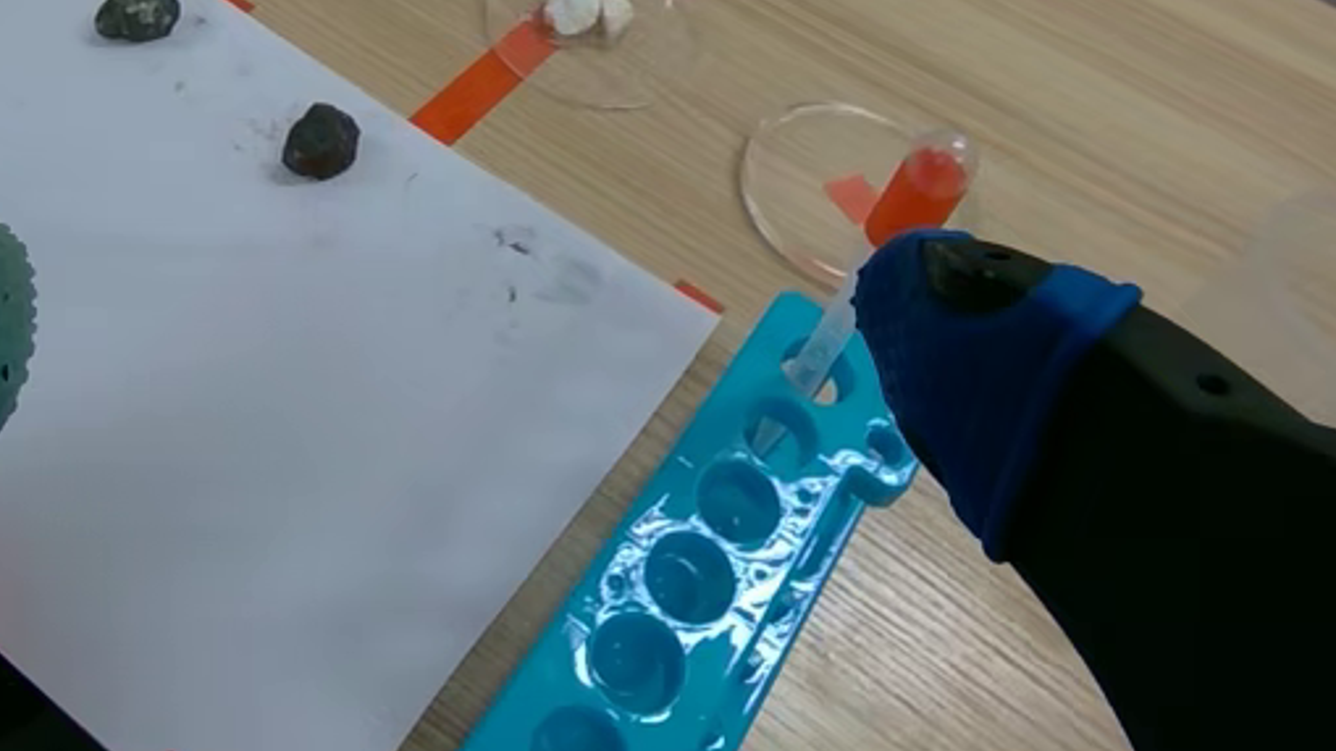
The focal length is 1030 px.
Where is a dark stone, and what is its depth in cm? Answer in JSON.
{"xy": [321, 150], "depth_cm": 35.3}
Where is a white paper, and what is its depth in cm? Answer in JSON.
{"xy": [321, 413], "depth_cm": 30.9}
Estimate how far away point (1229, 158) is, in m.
0.449
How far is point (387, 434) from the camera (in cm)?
30.8
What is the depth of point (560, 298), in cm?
34.8
